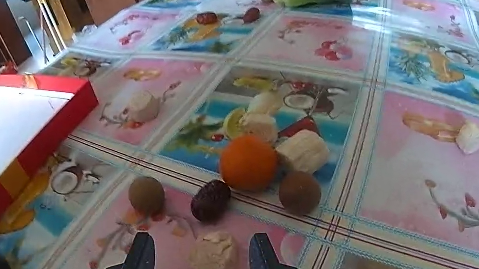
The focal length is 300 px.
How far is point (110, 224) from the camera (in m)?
0.19
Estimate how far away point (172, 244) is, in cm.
16.8
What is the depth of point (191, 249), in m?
0.15
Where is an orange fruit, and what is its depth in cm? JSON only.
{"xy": [247, 163], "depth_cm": 16.4}
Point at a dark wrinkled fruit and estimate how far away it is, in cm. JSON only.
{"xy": [209, 205], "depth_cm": 16.5}
